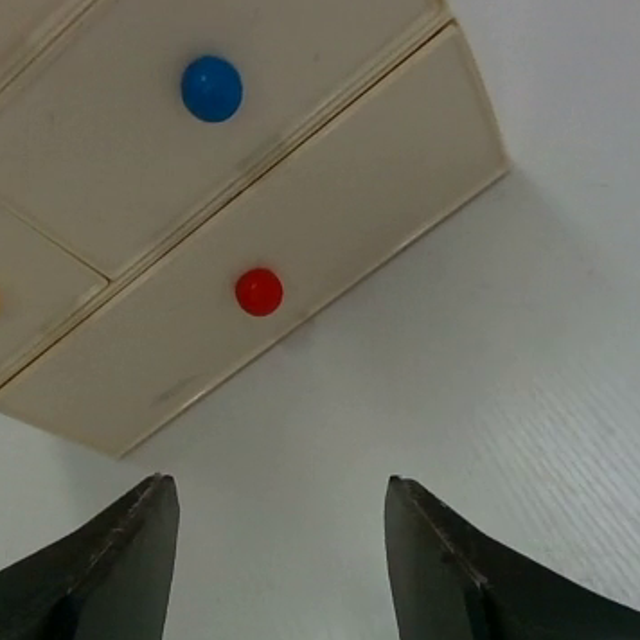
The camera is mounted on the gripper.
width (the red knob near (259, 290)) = 0.7 in
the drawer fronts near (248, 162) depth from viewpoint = 9.2 in
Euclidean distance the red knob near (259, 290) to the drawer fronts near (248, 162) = 2.1 in
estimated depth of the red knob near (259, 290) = 10.8 in
